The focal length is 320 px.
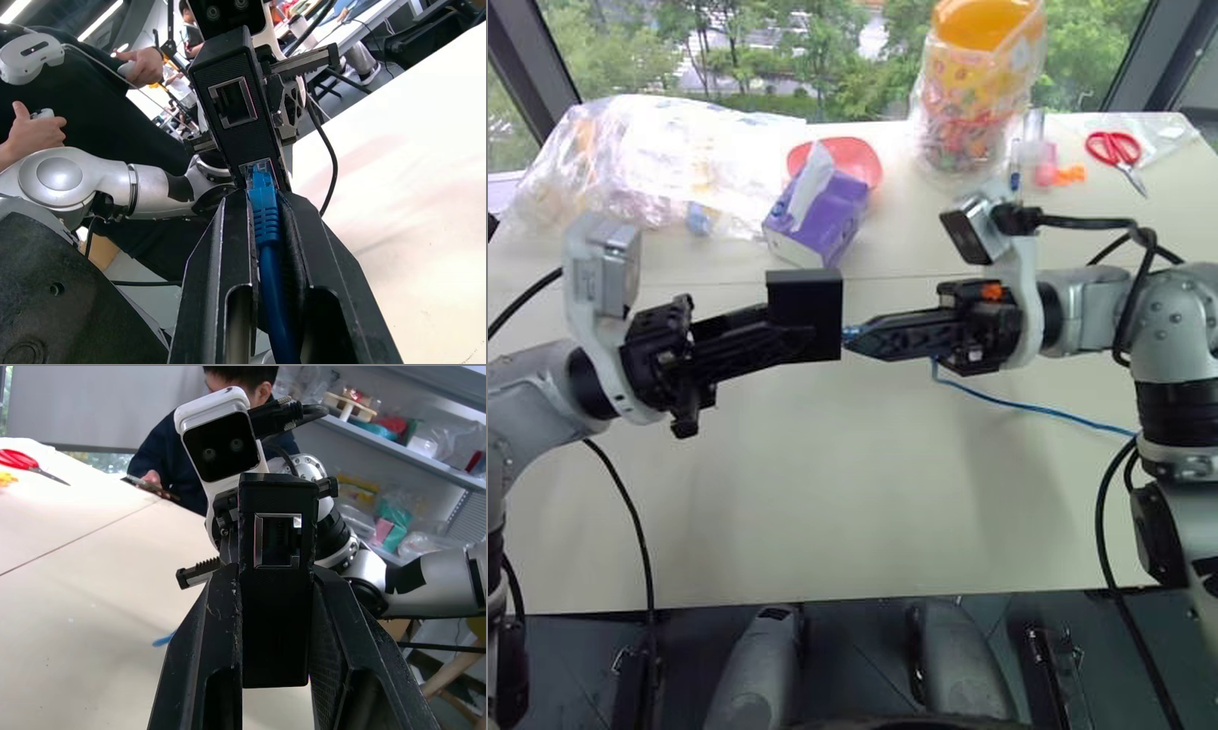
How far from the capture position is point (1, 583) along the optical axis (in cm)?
33.6

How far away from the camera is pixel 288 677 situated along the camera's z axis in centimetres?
9.0

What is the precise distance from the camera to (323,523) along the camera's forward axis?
298 mm

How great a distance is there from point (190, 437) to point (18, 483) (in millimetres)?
540

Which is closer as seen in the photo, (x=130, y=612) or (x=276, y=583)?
(x=276, y=583)

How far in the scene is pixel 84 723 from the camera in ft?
0.798

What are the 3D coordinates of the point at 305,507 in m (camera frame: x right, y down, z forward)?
(0.017, -0.011, 0.088)

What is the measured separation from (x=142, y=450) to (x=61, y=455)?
288 millimetres

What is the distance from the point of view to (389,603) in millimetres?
318

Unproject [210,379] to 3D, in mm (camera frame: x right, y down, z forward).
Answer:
(-92, -479, 886)

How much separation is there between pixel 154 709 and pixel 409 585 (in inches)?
12.17

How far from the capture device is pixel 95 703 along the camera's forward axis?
0.859 ft

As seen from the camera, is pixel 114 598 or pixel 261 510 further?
pixel 114 598

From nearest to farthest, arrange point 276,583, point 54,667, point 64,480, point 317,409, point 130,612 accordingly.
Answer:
1. point 276,583
2. point 317,409
3. point 54,667
4. point 130,612
5. point 64,480

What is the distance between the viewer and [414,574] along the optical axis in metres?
0.309

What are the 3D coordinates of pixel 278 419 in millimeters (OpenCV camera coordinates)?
(20, -73, 177)

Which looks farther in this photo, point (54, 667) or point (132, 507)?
point (132, 507)

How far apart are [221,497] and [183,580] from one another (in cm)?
9.7

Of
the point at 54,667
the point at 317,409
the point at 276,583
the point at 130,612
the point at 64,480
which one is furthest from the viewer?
the point at 64,480

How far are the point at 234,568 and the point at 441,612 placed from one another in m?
0.283

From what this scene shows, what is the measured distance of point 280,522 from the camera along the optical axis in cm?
8.8

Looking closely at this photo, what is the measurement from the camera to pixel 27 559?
1.273 ft

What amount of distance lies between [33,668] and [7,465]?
50.6cm
